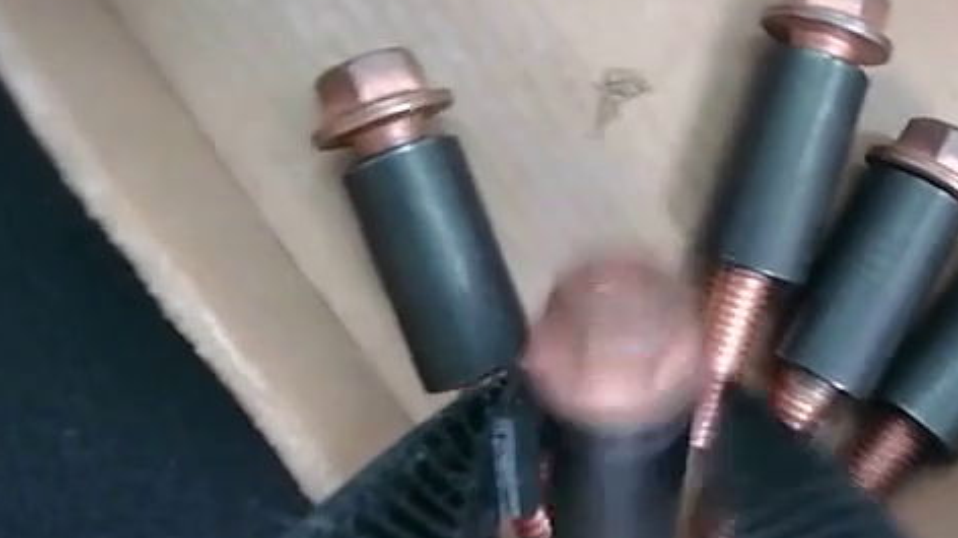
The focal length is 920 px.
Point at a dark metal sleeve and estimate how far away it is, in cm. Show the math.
Location: (435, 250)
Opposite edges: (384, 284), (496, 241)
Apparent size = √((496 − 384)² + (284 − 241)²) = 120 px
Actual size ≈ 1.8 cm
Depth = focal length × actual size ÷ apparent size = 920 × 1.8 ÷ 120 = 13.8 cm
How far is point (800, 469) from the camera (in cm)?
10.9
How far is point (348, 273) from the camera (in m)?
0.150
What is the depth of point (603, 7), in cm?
15.6
